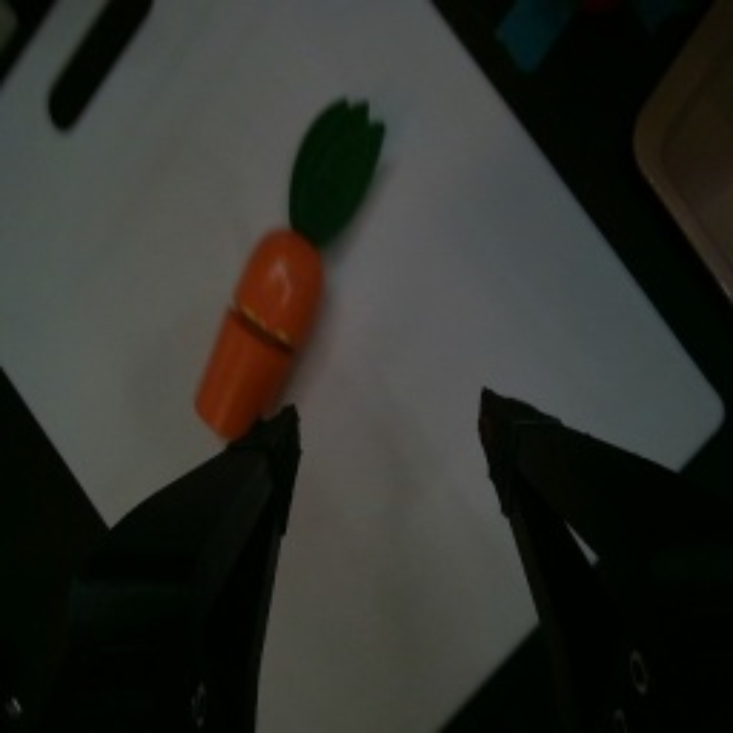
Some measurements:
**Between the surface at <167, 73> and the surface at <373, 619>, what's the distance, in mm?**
Around 256 millimetres.

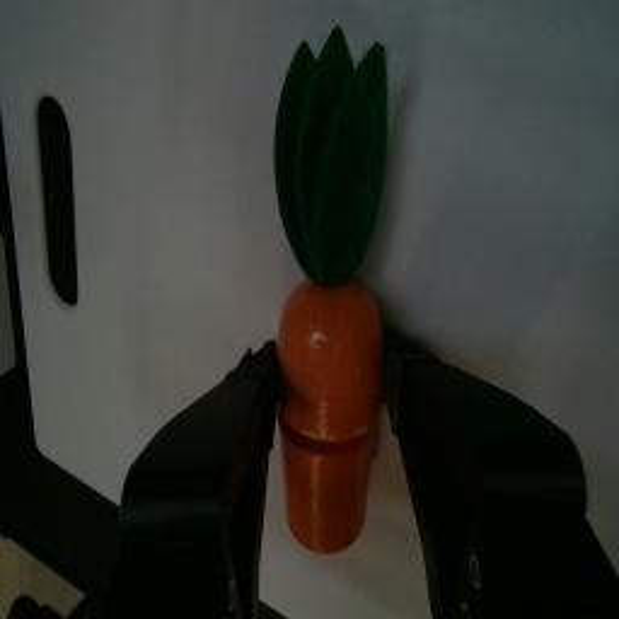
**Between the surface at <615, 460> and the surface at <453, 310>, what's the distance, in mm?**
Around 71 millimetres.

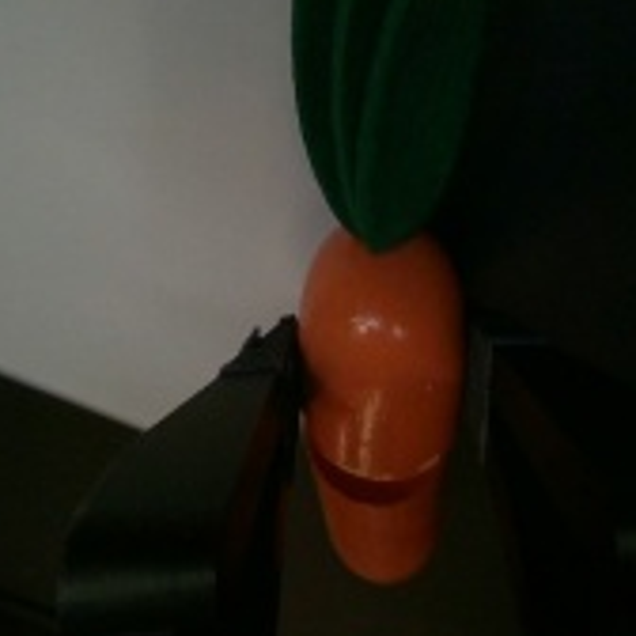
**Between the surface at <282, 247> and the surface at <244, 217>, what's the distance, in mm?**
Around 11 millimetres.

